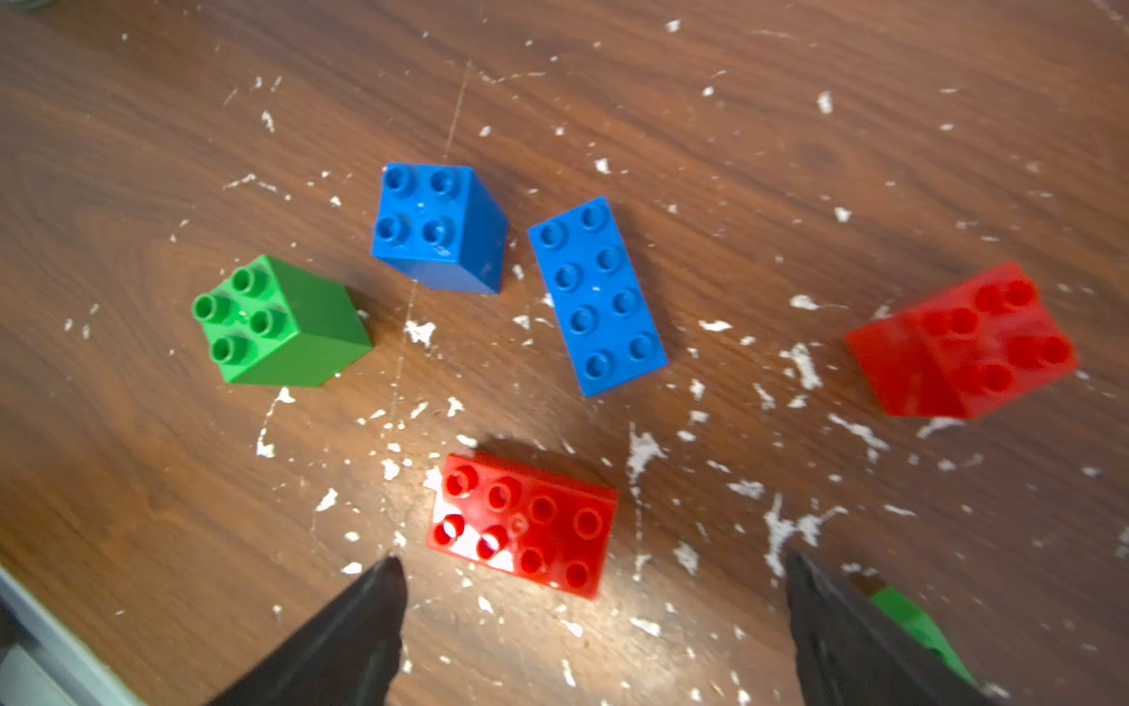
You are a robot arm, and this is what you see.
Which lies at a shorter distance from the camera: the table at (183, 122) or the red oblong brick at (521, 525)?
the red oblong brick

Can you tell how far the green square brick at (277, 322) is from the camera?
~13.6 cm

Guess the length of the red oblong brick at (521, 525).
~6.5 cm

